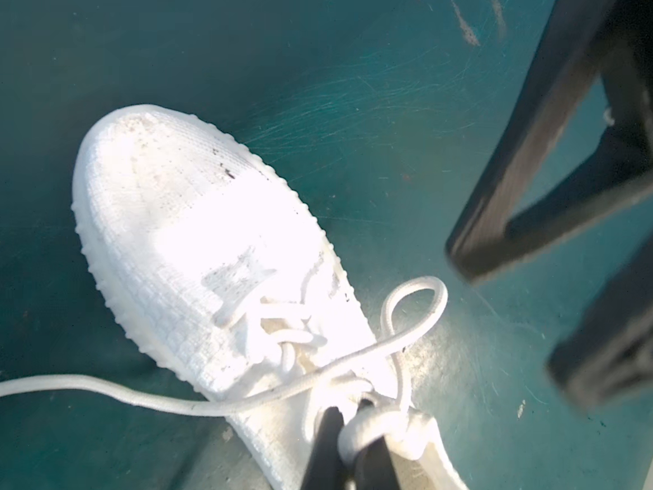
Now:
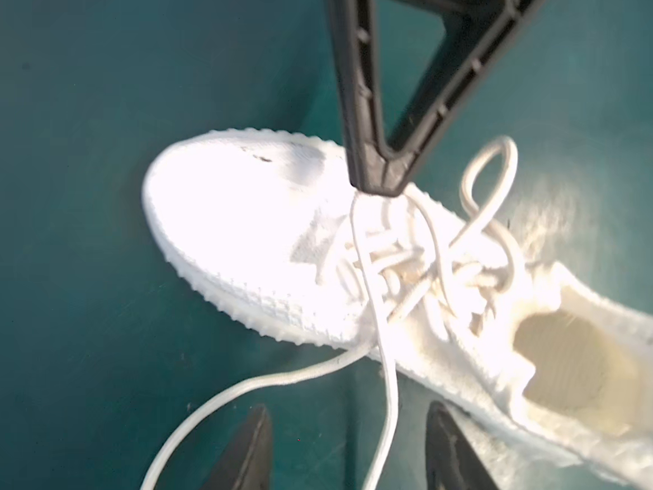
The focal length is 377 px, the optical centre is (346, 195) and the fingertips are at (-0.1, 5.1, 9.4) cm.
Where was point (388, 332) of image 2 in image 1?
[258, 404]
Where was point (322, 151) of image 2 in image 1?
[285, 196]
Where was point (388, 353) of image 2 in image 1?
[248, 425]
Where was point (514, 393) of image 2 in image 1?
out of view
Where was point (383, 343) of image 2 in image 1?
[248, 413]
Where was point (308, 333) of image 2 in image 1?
[178, 362]
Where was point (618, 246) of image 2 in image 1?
[476, 417]
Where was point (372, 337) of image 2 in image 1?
[241, 402]
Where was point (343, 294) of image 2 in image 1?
[235, 345]
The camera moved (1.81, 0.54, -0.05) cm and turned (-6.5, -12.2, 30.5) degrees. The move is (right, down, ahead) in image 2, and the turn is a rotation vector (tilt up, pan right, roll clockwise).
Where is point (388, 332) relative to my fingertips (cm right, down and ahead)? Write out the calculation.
In image 1: (258, 404)
Lens distortion: small, but non-square pixels can throw off triangulation
Depth by eye ≈ 14.8 cm
Right of the camera ≈ 1.6 cm
Down from the camera ≈ 5.0 cm
Offset = (right, down, depth) − fingertips = (1.6, 5.0, 14.8) − (-0.1, 5.1, 9.4) = (1.7, -0.1, 5.4) cm
Between the fingers? no
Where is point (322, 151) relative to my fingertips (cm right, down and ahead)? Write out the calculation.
In image 1: (285, 196)
Lens distortion: small
Corrected for the turn = (285, 196) rotated by (6.5, 12.2, -30.5) degrees = (360, 165)
Disparity in x = 360 − 322 = 38 px
Pixels from centre = 360 − 346 = 14 px
Depth = (focal length × move right − pixels from centre × move ahead) / disparity = (377 × 1.81 − 14 × (-0.05)) / 38 = (682.37 − (-0.7)) / 38 = 683.07 / 38 = 18.0 cm
Right of the camera = (x − centre x) × depth / focal length = (322 − 346) × 18.0 / 377 = -1.1 cm
Down from the camera = (y − centre y) × depth / focal length = (151 − 195) × 18.0 / 377 = -2.1 cm
Offset = (right, down, depth) − fingertips = (-1.1, -2.1, 18.0) − (-0.1, 5.1, 9.4) = (-1.0, -7.2, 8.6) cm
Between the fingers? no
